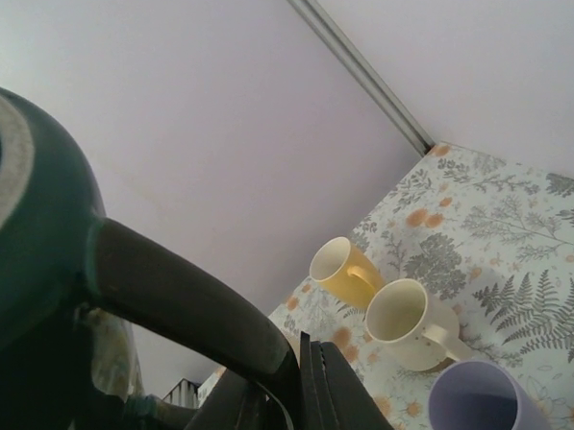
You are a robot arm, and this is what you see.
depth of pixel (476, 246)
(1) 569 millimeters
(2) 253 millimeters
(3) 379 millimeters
1
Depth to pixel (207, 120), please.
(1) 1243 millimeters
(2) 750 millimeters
2
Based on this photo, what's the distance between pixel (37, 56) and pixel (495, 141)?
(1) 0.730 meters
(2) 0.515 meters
1
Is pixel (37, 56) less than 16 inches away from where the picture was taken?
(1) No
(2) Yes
1
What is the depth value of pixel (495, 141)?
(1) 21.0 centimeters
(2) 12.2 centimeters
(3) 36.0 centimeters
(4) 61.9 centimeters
4
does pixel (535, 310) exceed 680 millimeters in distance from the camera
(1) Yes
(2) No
2
